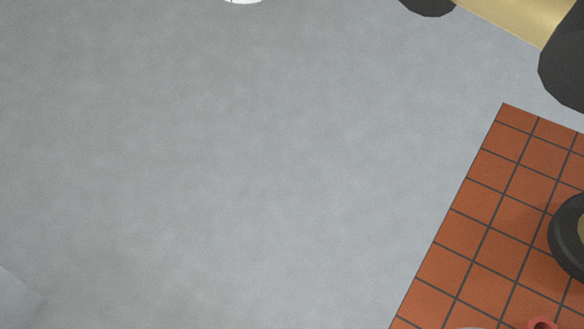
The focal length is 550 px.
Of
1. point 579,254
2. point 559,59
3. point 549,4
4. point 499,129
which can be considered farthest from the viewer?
point 499,129

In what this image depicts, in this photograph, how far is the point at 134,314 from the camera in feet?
4.387

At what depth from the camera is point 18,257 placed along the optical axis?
1433mm

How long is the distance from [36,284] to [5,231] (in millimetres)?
194

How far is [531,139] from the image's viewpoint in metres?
0.784

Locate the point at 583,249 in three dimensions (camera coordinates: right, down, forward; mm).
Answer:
(349, 102, 657)

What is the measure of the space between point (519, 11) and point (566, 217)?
0.291m

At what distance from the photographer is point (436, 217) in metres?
1.429

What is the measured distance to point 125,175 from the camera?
1548mm

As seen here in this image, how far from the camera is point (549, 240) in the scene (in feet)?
2.266

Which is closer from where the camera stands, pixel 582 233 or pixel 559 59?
pixel 559 59

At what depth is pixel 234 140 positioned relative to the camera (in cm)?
159.3

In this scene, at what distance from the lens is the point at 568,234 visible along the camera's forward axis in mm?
668

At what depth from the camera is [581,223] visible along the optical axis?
0.663m

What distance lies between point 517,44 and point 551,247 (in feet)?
3.959

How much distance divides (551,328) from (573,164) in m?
0.245

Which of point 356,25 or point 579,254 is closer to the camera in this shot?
point 579,254

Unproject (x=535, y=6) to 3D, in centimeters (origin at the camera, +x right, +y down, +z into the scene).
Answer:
(22.4, -14.5, 50.5)

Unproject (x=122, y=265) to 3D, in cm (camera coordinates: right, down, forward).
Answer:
(-43.6, 25.8, 140.6)

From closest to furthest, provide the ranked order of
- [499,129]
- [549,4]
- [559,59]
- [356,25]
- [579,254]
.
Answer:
[559,59]
[549,4]
[579,254]
[499,129]
[356,25]

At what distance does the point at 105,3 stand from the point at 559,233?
1.723m

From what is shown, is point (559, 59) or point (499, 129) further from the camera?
point (499, 129)

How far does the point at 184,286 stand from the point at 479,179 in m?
0.857
